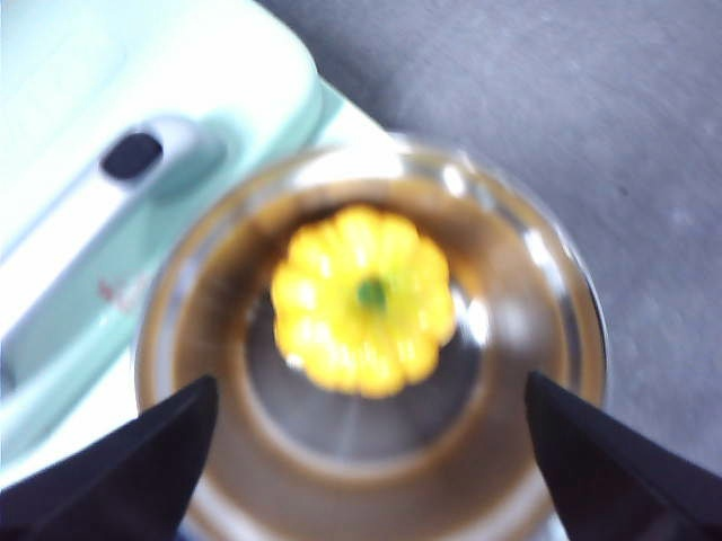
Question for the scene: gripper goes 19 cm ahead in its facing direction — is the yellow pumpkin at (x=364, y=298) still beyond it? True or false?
false
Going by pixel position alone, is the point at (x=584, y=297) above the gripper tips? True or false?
true
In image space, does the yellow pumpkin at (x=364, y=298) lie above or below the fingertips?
above
